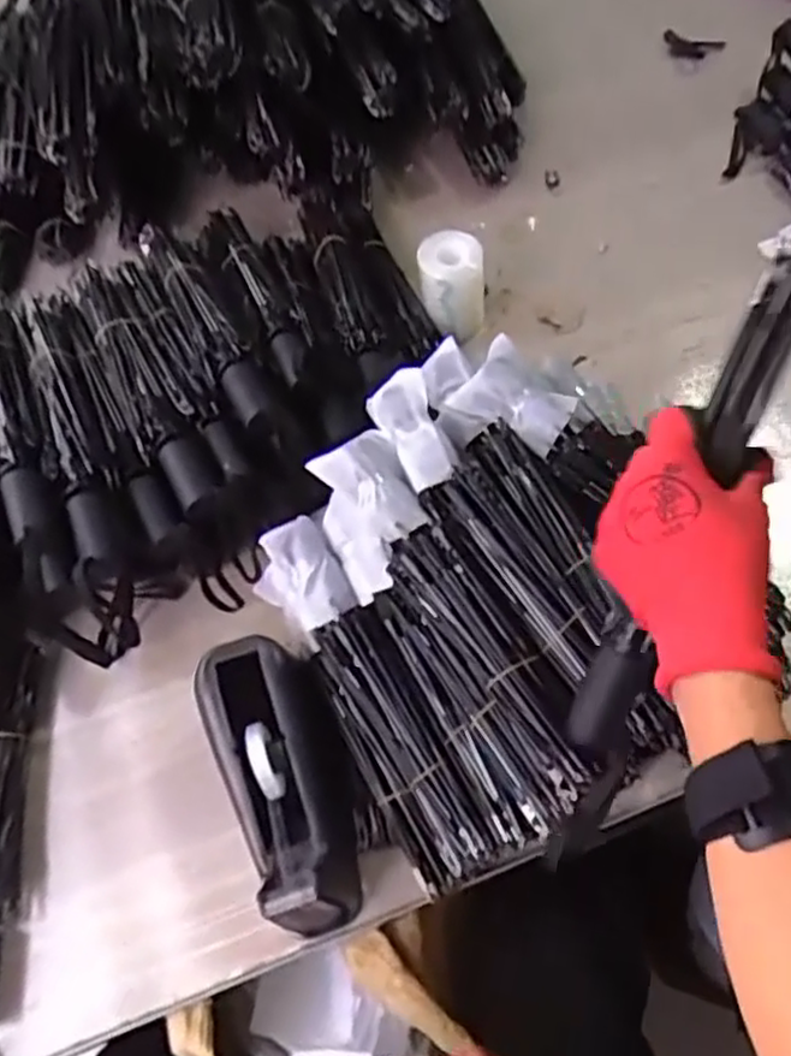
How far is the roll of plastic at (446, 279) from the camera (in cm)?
78.5
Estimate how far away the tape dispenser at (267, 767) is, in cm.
56.9
